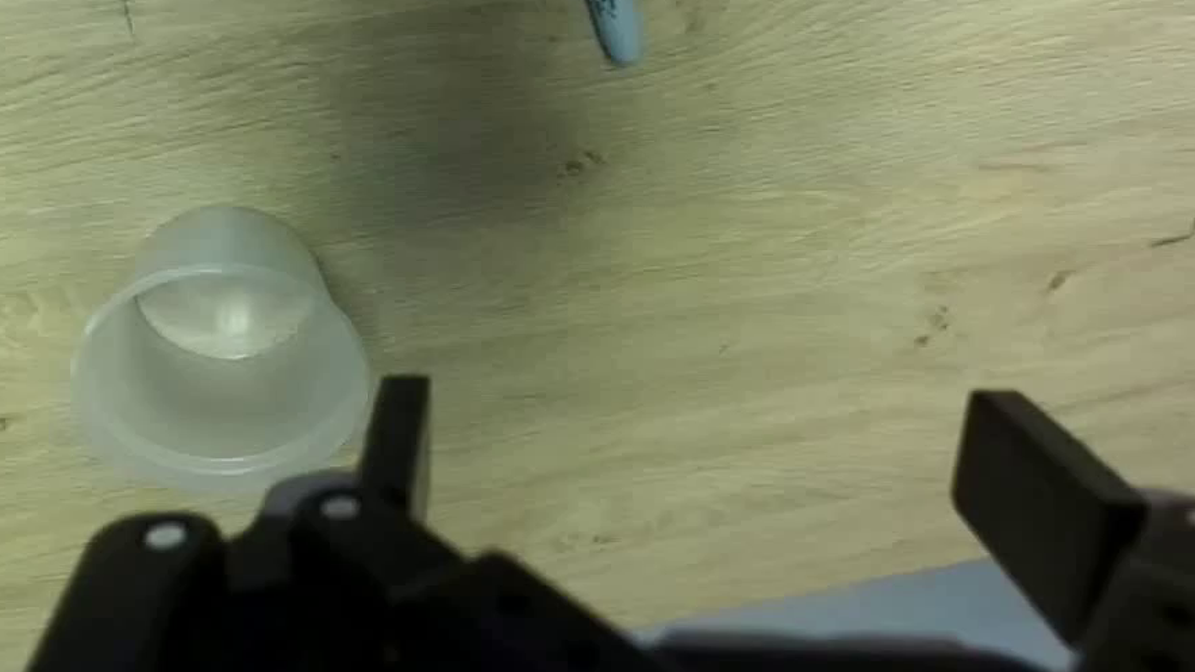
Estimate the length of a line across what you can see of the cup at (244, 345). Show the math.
Physical span ≈ 11.7 cm
Edge pixels: (86, 436), (331, 295)
Apparent span = √((331 − 86)² + (436 − 295)²) = 283 px
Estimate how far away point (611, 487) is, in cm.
59.8
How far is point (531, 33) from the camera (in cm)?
42.4
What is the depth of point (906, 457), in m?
0.639
